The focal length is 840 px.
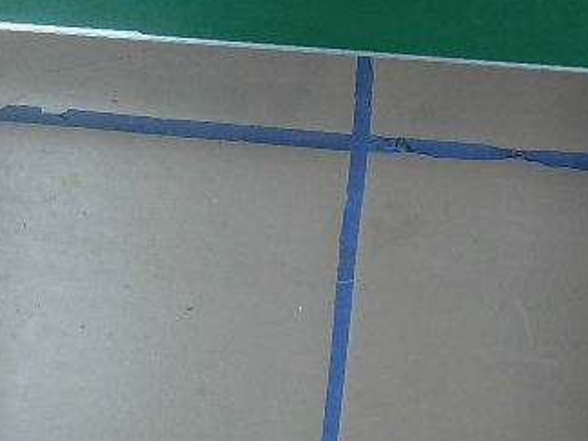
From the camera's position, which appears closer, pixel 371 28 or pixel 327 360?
pixel 371 28

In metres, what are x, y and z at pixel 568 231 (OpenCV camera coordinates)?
(0.164, 0.007, 0.503)

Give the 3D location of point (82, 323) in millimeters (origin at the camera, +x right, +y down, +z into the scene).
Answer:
(-130, 64, 521)

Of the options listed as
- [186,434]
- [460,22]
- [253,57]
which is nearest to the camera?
[460,22]

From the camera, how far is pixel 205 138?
0.503 meters

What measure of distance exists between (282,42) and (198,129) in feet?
0.332

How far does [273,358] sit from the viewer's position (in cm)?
52.0

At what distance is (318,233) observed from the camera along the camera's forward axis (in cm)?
50.8

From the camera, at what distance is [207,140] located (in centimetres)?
50.3

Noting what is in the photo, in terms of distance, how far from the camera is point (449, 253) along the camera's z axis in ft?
1.664

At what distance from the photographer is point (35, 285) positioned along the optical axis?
0.518 meters

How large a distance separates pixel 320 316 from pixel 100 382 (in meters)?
0.143

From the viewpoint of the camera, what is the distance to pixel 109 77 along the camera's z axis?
49.9 cm

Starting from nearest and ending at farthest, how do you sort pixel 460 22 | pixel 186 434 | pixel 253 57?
pixel 460 22, pixel 253 57, pixel 186 434

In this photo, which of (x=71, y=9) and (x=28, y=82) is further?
(x=28, y=82)

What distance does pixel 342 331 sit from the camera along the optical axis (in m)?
0.516

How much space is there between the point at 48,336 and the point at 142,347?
0.059 m

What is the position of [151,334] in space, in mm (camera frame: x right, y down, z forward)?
(-88, 71, 520)

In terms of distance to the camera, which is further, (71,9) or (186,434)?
(186,434)

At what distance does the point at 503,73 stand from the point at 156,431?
303 mm

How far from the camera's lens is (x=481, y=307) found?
1.678ft

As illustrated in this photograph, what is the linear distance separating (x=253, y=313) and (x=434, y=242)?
0.388ft

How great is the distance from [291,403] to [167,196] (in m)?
0.149
